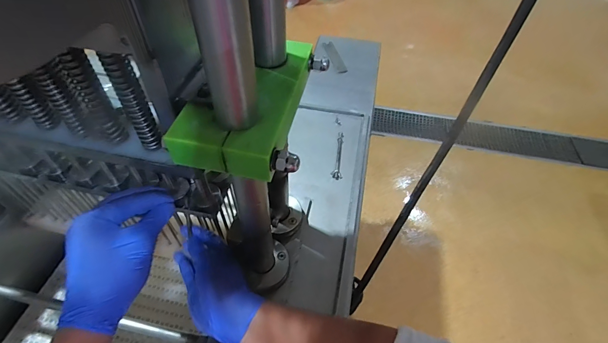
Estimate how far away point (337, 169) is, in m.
0.66
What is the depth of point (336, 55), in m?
0.90
